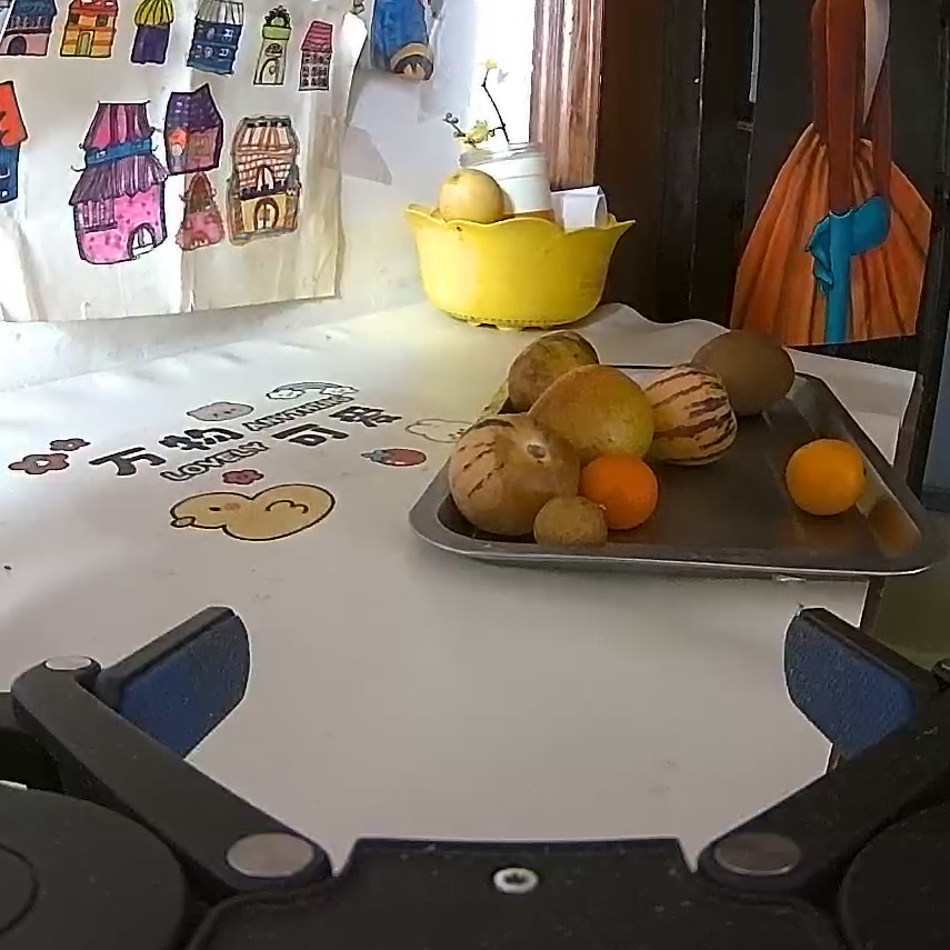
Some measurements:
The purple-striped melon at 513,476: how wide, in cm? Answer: around 4.7 cm
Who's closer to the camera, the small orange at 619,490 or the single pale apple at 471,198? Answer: the small orange
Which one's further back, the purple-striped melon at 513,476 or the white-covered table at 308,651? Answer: the purple-striped melon
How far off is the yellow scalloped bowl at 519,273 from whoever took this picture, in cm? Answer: around 68.6 cm
